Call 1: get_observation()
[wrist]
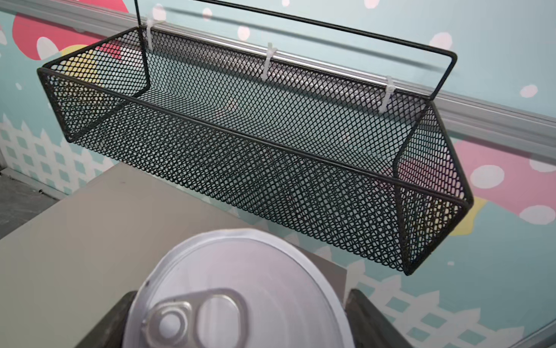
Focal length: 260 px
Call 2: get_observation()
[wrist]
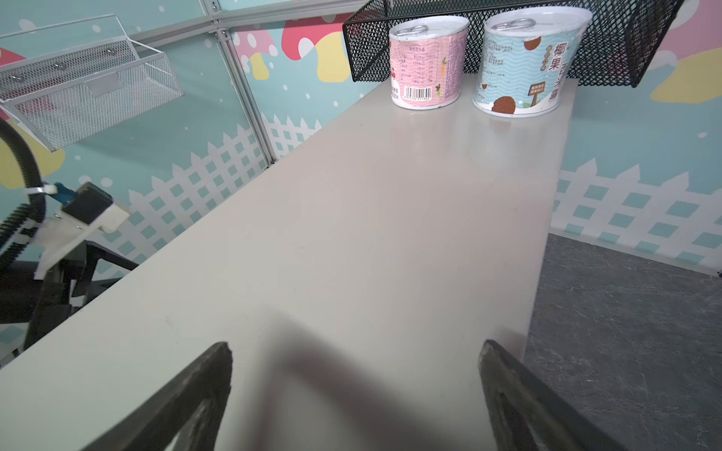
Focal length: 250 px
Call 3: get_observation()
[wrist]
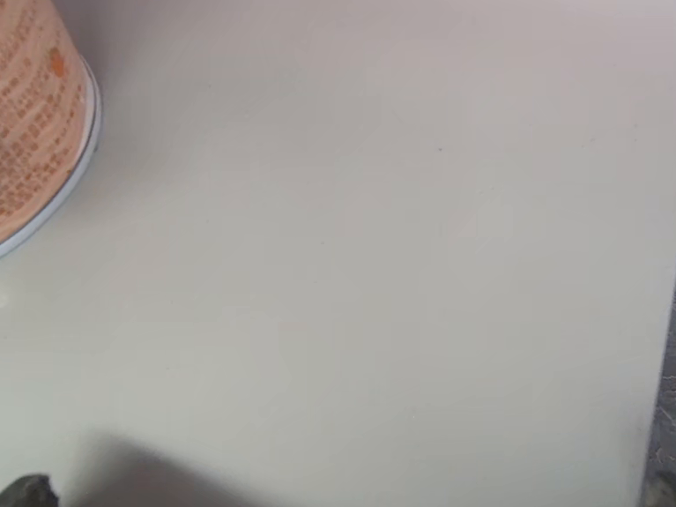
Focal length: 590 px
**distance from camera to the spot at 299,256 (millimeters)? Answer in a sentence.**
By my estimate, the spot at 299,256 is 127 mm from the camera.

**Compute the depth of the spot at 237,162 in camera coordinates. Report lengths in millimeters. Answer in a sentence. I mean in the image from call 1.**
The camera depth at the spot at 237,162 is 203 mm.

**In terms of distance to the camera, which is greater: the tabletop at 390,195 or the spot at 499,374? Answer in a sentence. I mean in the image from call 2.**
Between the tabletop at 390,195 and the spot at 499,374, the greater distance from the camera belongs to the tabletop at 390,195.

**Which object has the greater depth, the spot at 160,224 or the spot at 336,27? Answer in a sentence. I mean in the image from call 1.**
In terms of distance to the camera, between the spot at 160,224 and the spot at 336,27 the larger belongs to the spot at 336,27.

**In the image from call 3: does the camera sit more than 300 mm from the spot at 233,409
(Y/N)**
N

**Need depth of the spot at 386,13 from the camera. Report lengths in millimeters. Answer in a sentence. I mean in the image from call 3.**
The spot at 386,13 appears at a camera distance of 157 mm.

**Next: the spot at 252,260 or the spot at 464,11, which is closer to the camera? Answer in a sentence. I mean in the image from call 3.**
Of the spot at 252,260 and the spot at 464,11, the one in front from the camera's view is the spot at 252,260.

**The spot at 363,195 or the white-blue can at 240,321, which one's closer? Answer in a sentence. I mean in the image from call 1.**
Measured from the camera, the closer of the white-blue can at 240,321 and the spot at 363,195 is the white-blue can at 240,321.

